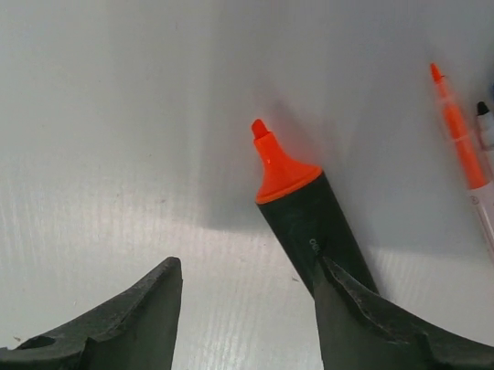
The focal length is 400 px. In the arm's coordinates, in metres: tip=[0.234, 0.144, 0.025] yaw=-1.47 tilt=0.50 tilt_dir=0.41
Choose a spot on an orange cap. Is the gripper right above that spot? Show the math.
Orange cap: at (290, 174)
Going straight down, the gripper lands at: (255, 241)
Gap right in the picture ≈ 0.014 m
Gap up in the picture ≈ 0.034 m
Picture right, in the arm's axes = (cos(yaw), sin(yaw)) = (cos(-1.47), sin(-1.47)) = (0.101, -0.995)
Picture up, in the arm's axes = (-sin(yaw), cos(yaw)) = (0.995, 0.101)
Move = gap right × picture right + gap up × picture up = 0.014 × (0.101, -0.995) + 0.034 × (0.995, 0.101) = (0.035, -0.010) m
New position = tip + move = (0.234, 0.144) + (0.035, -0.010) = (0.269, 0.134) m
Distance to move = √(0.035² + (-0.010)²) = 0.036 m
Lined up (within 0.02 m)? 0.036 ≥ 0.02, so no
